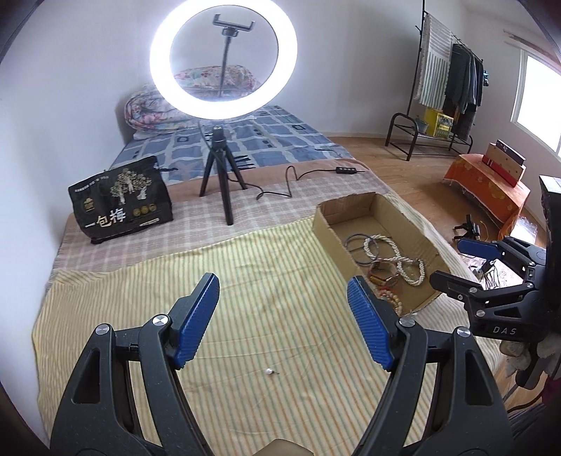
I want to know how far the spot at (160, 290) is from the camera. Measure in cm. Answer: Depth: 31.1 cm.
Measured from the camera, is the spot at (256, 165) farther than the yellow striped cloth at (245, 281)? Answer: Yes.
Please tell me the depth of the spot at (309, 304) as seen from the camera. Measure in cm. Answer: Roughly 31.6 cm from the viewpoint.
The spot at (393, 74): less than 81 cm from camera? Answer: No.
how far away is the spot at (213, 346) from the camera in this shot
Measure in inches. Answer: 10.1 in, roughly.
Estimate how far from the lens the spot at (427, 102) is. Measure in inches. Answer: I'd say 56.8 in.
